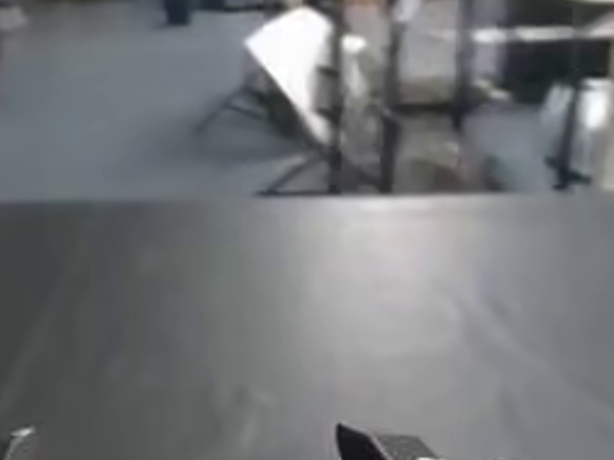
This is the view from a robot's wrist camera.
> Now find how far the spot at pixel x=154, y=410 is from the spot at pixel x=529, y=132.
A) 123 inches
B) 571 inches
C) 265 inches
A)
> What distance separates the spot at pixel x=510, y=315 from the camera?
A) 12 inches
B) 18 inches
B)
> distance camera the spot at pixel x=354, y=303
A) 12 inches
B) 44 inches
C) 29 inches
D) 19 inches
D)
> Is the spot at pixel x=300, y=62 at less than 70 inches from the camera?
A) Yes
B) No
B)
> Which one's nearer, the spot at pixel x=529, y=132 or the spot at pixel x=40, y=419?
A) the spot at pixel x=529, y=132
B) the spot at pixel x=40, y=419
B)
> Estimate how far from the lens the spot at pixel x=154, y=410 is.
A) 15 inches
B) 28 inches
A)
